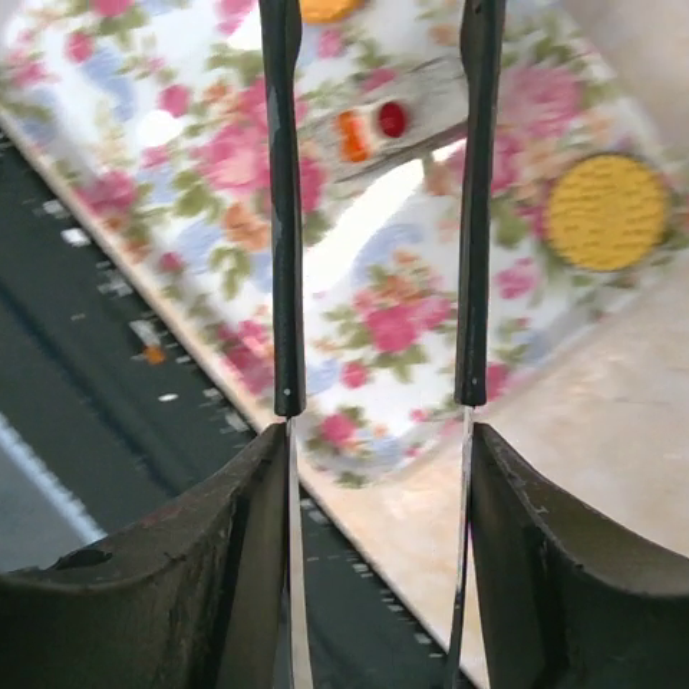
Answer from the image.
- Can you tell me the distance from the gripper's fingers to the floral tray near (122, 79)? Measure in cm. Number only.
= 24.1
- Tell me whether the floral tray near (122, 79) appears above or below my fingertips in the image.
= above
